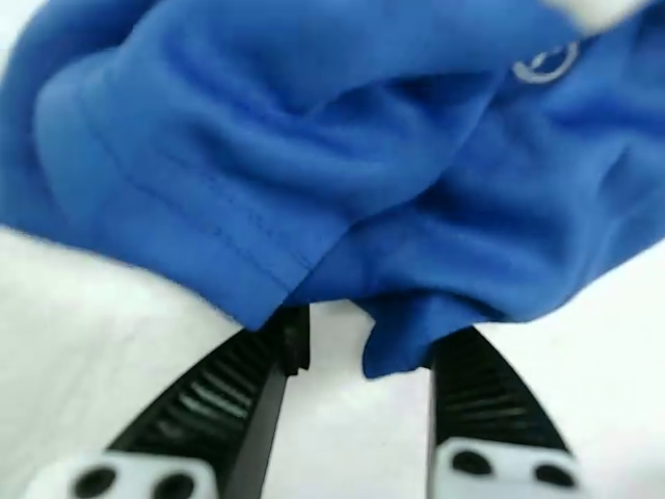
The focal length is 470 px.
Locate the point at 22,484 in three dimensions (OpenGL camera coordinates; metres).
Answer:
(-0.103, -0.078, -0.155)

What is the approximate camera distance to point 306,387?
0.144m

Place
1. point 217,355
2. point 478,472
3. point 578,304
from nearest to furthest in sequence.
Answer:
1. point 478,472
2. point 217,355
3. point 578,304

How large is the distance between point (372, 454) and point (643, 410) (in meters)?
0.090

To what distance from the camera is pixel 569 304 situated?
13.6 centimetres

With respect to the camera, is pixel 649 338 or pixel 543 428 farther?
pixel 649 338

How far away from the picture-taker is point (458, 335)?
0.114 meters

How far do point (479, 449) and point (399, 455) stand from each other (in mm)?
87

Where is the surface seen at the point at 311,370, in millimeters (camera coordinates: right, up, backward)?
(-6, -36, -141)

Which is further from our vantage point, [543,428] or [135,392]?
[135,392]

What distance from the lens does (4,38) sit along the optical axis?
0.101 meters

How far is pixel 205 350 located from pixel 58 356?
42 millimetres

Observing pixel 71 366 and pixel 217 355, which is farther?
pixel 71 366

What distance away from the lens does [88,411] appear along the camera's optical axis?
144mm

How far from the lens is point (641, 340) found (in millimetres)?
142

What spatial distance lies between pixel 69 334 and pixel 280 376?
6.5cm

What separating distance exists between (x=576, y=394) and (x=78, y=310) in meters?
0.152

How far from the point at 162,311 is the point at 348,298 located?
5.2cm

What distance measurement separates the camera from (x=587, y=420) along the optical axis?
155 mm

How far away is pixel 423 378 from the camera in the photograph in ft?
0.474

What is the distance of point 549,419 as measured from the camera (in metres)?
0.086

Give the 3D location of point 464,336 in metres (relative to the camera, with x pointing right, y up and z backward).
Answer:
(0.032, -0.021, -0.114)

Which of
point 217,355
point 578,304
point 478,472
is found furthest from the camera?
point 578,304
